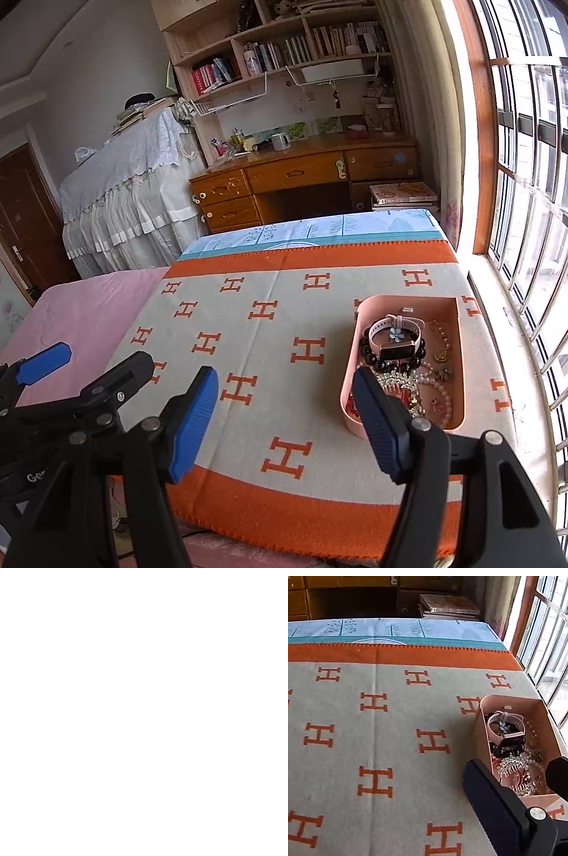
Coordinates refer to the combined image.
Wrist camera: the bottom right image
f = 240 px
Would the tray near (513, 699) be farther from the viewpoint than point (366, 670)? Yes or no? No.
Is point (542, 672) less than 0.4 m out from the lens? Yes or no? No.
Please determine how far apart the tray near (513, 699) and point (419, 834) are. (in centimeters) Roughly 25.8 cm.
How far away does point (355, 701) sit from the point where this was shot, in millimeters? Roughly 400 mm.
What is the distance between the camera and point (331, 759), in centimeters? Roughly 31.8 cm.
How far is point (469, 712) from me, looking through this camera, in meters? Roughly 0.423 m.
